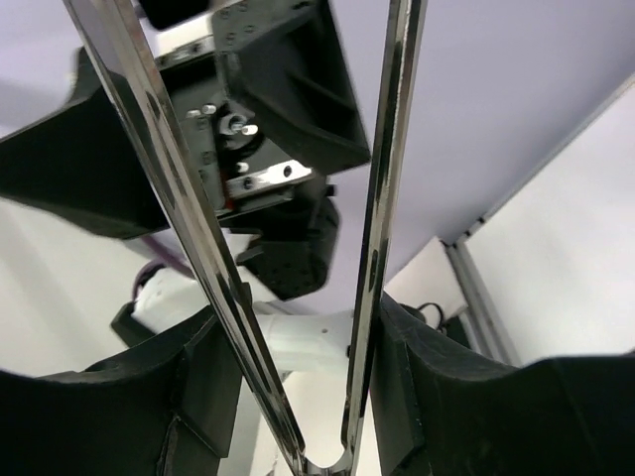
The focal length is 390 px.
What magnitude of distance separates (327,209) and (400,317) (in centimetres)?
22.4

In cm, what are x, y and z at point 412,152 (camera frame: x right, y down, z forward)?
(14.2, -13.6, 60.0)

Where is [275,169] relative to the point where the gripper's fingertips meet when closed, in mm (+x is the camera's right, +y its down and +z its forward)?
(-16, -54, 44)

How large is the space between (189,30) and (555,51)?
1.644 ft

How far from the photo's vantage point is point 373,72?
541mm

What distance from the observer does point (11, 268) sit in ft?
2.602

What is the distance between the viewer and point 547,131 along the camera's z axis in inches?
22.25

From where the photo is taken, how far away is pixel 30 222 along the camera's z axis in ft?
2.473

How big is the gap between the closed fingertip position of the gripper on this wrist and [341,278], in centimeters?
59.4

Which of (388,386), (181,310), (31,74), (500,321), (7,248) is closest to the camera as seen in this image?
(388,386)

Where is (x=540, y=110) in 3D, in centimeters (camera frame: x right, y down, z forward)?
(31.4, -18.5, 55.2)

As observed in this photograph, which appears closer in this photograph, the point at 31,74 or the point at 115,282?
the point at 31,74

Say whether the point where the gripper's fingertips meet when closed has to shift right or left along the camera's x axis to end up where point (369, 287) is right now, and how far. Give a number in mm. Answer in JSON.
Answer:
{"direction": "right", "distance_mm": 19}

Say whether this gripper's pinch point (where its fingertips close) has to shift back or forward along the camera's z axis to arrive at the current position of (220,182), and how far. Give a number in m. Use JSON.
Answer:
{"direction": "forward", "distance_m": 0.041}

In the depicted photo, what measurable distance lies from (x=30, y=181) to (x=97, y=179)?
29mm

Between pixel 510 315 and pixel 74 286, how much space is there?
0.819 m

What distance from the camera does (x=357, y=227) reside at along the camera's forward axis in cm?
67.5

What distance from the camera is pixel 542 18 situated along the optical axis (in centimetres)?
49.4

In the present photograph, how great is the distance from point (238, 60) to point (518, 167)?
59.4 cm

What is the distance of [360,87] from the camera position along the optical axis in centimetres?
55.4

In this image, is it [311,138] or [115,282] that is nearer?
[311,138]

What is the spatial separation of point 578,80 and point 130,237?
1.972ft

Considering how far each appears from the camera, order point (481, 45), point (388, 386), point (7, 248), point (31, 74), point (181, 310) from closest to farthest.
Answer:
point (388, 386) < point (181, 310) < point (481, 45) < point (31, 74) < point (7, 248)

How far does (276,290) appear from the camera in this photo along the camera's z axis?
32.4 cm

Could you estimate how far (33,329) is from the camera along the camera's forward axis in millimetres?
853

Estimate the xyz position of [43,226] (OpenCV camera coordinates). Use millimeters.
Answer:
(-540, -28, 758)

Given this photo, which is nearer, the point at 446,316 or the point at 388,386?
the point at 388,386
